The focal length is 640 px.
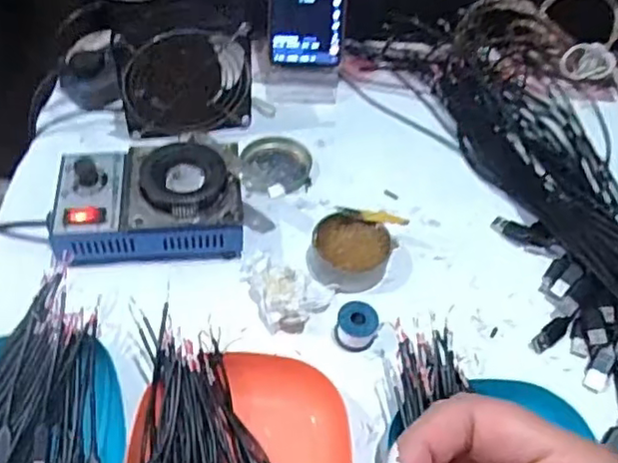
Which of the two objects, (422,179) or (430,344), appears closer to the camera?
(430,344)

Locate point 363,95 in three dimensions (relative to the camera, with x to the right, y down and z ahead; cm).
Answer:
(5.7, -14.2, 67.1)

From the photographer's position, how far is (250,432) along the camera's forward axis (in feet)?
1.42

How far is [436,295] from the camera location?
0.52 metres

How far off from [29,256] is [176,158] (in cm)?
15.6

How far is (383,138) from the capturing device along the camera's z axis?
628 millimetres

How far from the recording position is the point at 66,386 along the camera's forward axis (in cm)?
42.3

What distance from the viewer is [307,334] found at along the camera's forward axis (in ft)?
1.61

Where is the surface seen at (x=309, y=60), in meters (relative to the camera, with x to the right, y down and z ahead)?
(0.001, -0.175, 0.656)

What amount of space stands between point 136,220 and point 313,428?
0.21m

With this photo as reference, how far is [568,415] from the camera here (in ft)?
1.41

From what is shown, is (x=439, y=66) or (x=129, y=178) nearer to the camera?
(x=129, y=178)

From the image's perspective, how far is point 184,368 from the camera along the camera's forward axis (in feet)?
1.39

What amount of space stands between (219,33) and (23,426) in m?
0.36

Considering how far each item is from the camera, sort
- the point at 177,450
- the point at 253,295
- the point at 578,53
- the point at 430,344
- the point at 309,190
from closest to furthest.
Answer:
1. the point at 177,450
2. the point at 430,344
3. the point at 253,295
4. the point at 309,190
5. the point at 578,53

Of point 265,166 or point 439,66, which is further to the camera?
point 439,66

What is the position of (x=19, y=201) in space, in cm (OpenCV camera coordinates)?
(-25.7, -2.7, 55.9)

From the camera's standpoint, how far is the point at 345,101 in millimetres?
662

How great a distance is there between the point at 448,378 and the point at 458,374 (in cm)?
1.2

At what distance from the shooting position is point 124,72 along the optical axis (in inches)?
21.64

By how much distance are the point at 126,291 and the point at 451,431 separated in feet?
1.10

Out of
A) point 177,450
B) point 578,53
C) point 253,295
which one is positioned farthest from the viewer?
point 578,53

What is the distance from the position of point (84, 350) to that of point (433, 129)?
393 mm
